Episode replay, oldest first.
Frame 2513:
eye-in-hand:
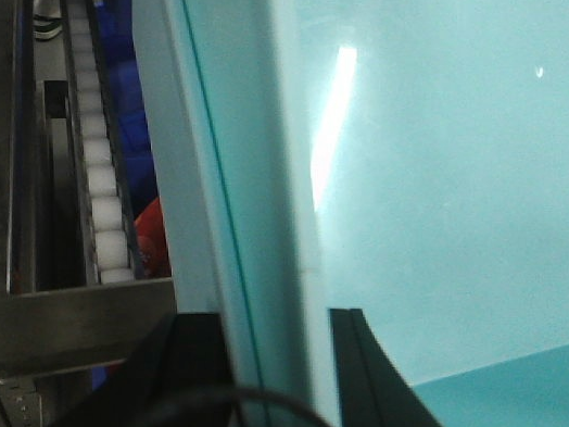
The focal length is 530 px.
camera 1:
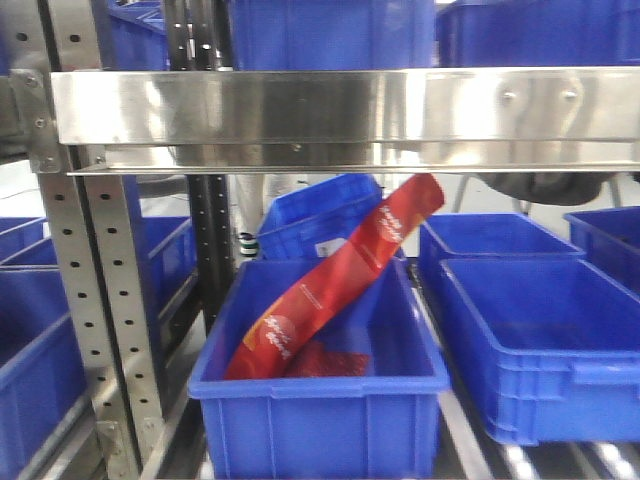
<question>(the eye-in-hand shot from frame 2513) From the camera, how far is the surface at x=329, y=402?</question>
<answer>In camera coordinates, the surface at x=329, y=402 has a depth of 7.5 cm.</answer>
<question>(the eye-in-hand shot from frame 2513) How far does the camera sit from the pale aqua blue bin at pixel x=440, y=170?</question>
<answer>The distance between the lens and the pale aqua blue bin at pixel x=440, y=170 is 21.2 cm.</answer>
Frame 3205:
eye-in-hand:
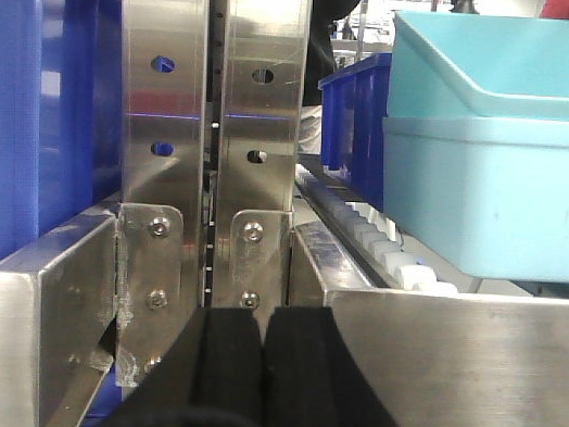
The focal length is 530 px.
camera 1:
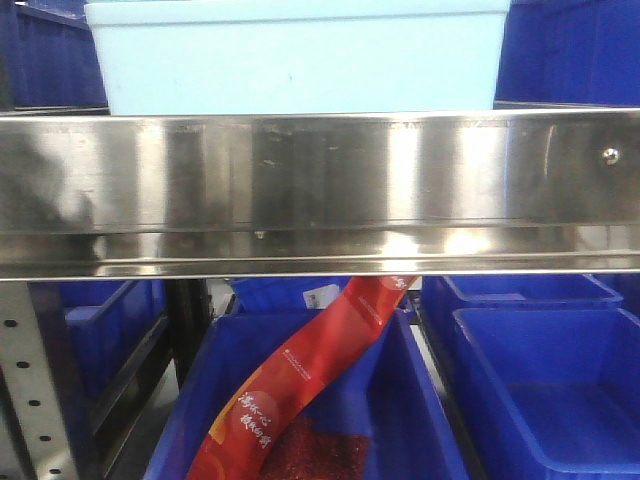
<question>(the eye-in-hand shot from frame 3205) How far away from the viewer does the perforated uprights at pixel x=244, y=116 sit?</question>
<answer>Judging by eye, the perforated uprights at pixel x=244, y=116 are 31.0 cm from the camera.</answer>
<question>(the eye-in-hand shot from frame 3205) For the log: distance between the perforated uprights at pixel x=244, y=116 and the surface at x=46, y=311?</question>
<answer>The distance from the perforated uprights at pixel x=244, y=116 to the surface at x=46, y=311 is 15.5 cm.</answer>
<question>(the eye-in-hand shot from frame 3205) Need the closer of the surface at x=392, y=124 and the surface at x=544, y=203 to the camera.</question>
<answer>Between the surface at x=392, y=124 and the surface at x=544, y=203, the lens is nearest to the surface at x=544, y=203.</answer>
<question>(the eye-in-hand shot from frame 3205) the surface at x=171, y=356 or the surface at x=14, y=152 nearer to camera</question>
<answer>Measured from the camera, the closer of the surface at x=171, y=356 and the surface at x=14, y=152 is the surface at x=171, y=356.</answer>
